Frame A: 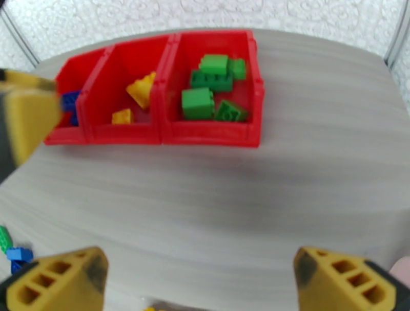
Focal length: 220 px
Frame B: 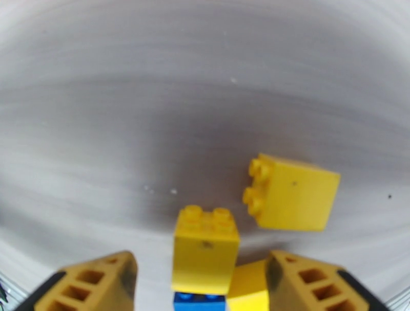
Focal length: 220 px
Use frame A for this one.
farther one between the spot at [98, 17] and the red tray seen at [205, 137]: the spot at [98, 17]
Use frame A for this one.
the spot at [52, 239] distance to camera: 25.5 centimeters
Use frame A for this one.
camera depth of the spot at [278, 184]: 25.1 centimeters
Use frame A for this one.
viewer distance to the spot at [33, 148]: 8.0 centimeters
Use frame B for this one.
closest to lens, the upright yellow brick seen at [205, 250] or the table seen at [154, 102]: the upright yellow brick
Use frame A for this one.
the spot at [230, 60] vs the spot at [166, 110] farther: the spot at [230, 60]
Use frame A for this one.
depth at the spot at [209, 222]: 24.3 centimeters
